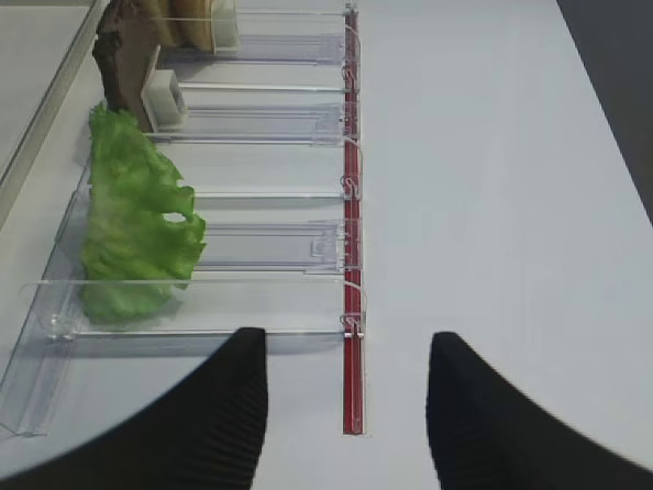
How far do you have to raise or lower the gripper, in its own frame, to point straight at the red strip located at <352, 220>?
Down by 1.9 in
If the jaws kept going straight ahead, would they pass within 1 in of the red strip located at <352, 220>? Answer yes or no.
No
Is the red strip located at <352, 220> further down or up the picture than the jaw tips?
Up
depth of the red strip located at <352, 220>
Roughly 14.2 in
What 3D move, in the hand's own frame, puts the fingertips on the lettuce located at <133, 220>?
Left by 4.5 in, down by 0.9 in, forward by 6.5 in
